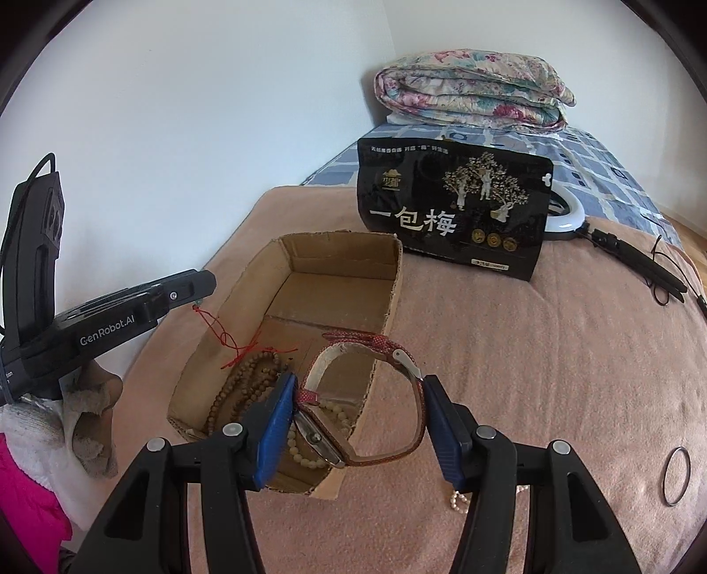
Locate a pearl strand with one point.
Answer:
(460, 499)

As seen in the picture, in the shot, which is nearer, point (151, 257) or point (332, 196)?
point (151, 257)

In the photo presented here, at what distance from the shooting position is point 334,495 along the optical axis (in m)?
0.177

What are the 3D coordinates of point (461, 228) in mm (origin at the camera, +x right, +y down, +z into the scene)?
(123, -92, 291)

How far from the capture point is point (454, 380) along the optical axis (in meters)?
0.232

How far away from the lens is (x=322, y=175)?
63.0 cm

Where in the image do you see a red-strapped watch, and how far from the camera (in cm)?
(380, 342), 11.3 cm

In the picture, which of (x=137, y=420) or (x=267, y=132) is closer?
(x=137, y=420)

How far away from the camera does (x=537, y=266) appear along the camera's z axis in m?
0.296

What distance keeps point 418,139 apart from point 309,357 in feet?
0.880

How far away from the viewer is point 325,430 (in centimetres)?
10.2

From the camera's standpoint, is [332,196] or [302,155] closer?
[332,196]

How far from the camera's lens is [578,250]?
29.6 cm

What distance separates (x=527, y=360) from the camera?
0.224 m

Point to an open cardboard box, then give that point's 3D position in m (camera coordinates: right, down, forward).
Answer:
(345,265), at (-0.013, -0.051, 0.333)

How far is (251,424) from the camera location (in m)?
0.080

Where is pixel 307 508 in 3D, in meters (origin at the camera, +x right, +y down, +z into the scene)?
(-0.040, 0.170, 0.181)

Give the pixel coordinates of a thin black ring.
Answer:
(676, 475)

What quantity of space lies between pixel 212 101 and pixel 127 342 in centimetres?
46.0

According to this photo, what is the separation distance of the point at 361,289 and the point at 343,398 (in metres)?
0.133

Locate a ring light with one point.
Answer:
(566, 217)

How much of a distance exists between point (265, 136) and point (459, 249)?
0.491 meters
